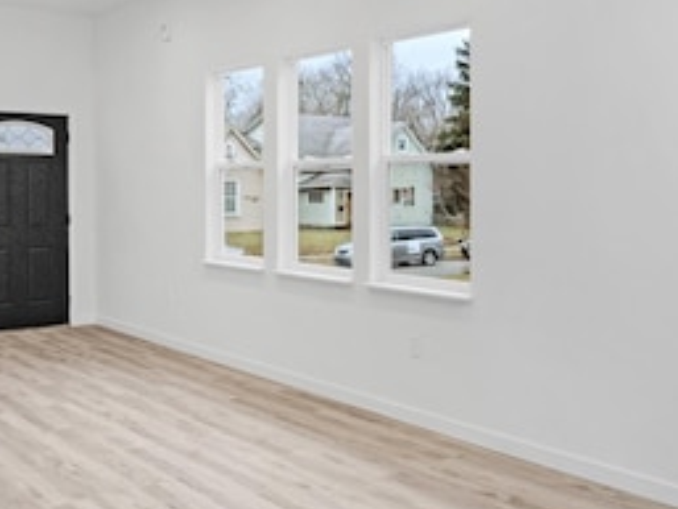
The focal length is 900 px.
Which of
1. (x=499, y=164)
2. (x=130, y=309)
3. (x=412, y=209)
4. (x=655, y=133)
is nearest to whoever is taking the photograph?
(x=655, y=133)

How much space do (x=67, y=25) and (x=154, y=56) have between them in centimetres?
142

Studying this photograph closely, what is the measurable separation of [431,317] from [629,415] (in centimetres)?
132

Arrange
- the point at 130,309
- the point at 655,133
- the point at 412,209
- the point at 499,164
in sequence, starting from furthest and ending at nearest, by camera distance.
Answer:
the point at 130,309, the point at 412,209, the point at 499,164, the point at 655,133

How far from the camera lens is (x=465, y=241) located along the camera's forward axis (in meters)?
4.73

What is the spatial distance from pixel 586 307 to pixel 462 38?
163cm

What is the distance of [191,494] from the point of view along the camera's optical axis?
159 inches

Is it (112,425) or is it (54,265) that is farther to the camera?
(54,265)

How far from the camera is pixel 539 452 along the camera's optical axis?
13.9 ft

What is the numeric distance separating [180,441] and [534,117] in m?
2.44

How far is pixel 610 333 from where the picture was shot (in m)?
3.85

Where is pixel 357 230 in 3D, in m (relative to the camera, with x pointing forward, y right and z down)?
(5.32, 0.12, -0.15)

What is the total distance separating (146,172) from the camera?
305 inches

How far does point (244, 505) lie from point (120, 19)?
5451 millimetres

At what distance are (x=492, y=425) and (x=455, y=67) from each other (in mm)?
1887

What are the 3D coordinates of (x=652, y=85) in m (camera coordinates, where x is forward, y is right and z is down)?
(3.60, 1.31, -0.70)

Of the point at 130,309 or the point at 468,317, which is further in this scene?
the point at 130,309

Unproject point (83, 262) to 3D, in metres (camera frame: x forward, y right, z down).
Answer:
(8.66, -2.31, 0.05)

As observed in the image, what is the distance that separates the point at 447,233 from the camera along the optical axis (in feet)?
16.2

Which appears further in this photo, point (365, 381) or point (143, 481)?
point (365, 381)

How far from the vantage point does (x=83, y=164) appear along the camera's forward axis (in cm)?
862

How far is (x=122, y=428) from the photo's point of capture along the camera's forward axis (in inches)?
202

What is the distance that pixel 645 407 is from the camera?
3735mm
